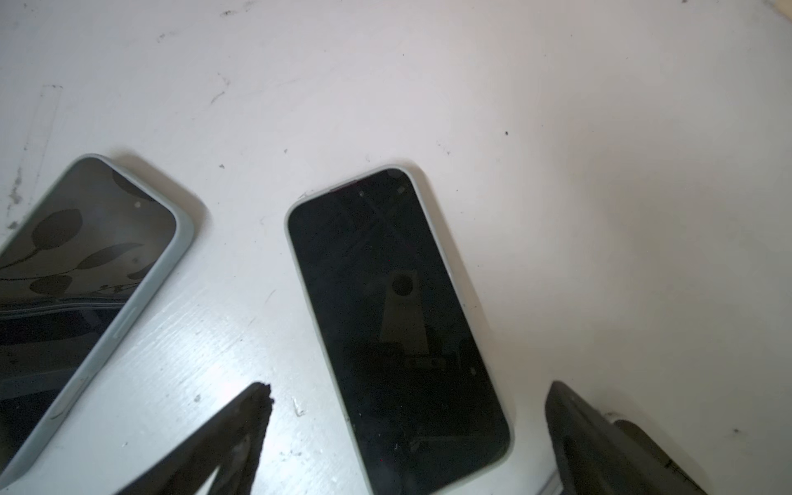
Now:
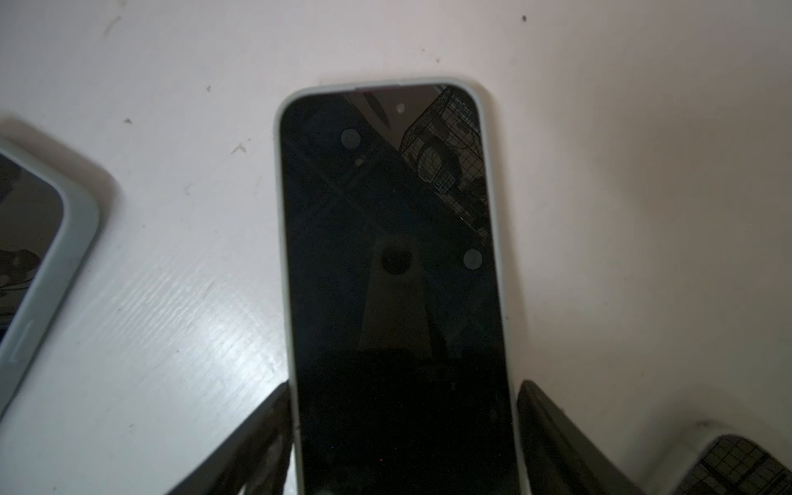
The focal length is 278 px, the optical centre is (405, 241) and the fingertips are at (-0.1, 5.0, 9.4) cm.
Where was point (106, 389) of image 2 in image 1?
[180, 366]
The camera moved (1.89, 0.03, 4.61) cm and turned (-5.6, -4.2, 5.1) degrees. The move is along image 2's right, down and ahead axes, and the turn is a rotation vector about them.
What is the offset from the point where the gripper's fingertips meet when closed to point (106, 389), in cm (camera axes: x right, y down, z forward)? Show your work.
Match in image 1: (180, 366)
Lens distortion: small
Corrected for the turn = (180, 366) rotated by (5.6, 4.2, -5.1) degrees = (229, 346)
Shift in x = 229 - 106 = 123 px
Pixels from centre = 229 - 405 = -176 px
Depth = (focal length * move right - pixels from centre * move ahead) / shift = (278 * 1.89 - (-176) * 4.61) / 123 = (525.42 - (-811.36)) / 123 = 1336.78 / 123 = 10.9 cm
Right of the camera ~ -11.8 cm
Down from the camera ~ 5.5 cm
From the fingertips = (right, down, depth) - fingertips = (-11.8, 5.5, 10.9) - (-0.1, 5.0, 9.4) = (-11.7, 0.5, 1.5) cm
Between the fingers? no
